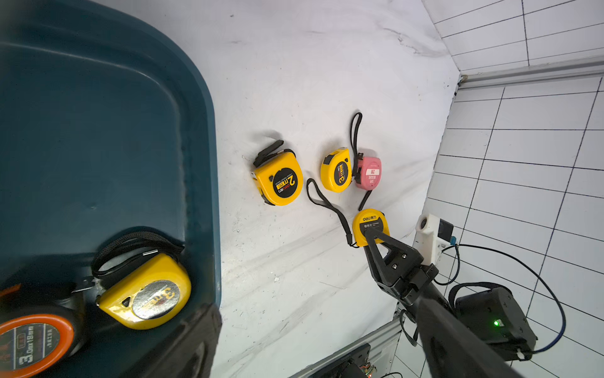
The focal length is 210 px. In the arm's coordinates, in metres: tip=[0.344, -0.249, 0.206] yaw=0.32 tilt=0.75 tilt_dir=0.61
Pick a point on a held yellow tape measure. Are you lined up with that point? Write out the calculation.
Held yellow tape measure: pixel (371, 220)
Spot straight below the gripper: (216, 222)
Offset right in the image: about 0.223 m
Offset up in the image: about -0.059 m
Image right, in the arm's axes = (cos(yaw), sin(yaw)) = (cos(0.32), sin(0.32)) = (0.949, 0.315)
Image up, in the arm's axes = (-sin(yaw), cos(yaw)) = (-0.315, 0.949)
Move = offset right * image right + offset up * image up = 0.223 * (0.949, 0.315) + (-0.059) * (-0.315, 0.949) = (0.230, 0.014) m
Target = tip + move = (0.344, -0.249) + (0.230, 0.014) = (0.574, -0.235) m
Length of the move = sqrt(0.230^2 + 0.014^2) = 0.230 m
Lined up (within 0.02 m)? 0.230 >= 0.02, so no
